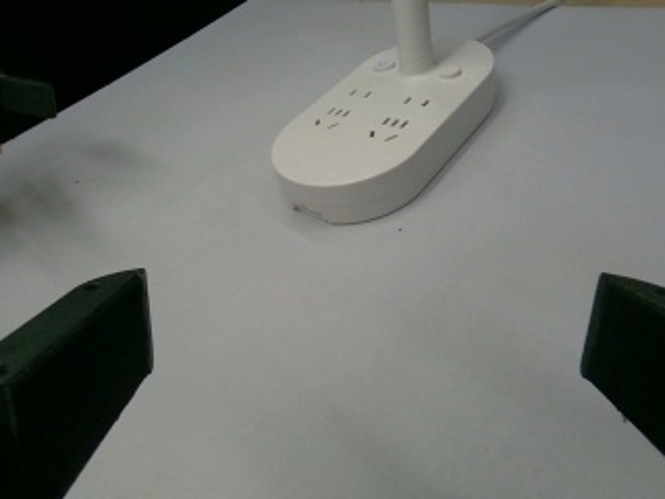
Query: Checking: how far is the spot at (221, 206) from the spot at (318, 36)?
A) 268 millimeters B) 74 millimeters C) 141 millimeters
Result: A
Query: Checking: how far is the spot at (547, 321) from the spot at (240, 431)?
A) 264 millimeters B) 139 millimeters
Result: B
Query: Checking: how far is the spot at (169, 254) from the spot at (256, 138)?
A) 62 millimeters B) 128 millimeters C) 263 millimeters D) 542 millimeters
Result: B
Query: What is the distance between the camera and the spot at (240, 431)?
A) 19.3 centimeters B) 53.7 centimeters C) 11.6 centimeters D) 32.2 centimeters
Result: A
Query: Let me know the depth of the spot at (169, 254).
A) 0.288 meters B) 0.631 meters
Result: A
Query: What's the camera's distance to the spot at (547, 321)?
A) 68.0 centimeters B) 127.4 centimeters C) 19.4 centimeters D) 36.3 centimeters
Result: C
